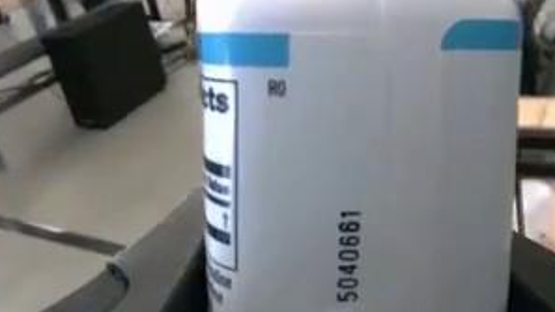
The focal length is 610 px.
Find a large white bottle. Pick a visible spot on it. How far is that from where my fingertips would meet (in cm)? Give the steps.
Where the fingertips would meet: pixel (336, 222), depth ≈ 11.0 cm
Large white bottle: pixel (354, 113), depth ≈ 6.5 cm
Ahead = object depth - fingertip depth = 6.5 - 11.0 = -4.5 cm
Right of the fingertips ≈ -0.2 cm
Down from the fingertips ≈ -1.9 cm
Straight-line distance = sqrt(ahead^2 + right^2 + down^2) = sqrt((-4.5)^2 + (-0.2)^2 + (-1.9)^2) = 4.9 cm
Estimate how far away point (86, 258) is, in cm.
223.5
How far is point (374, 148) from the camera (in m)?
0.065
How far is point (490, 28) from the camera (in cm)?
6.7
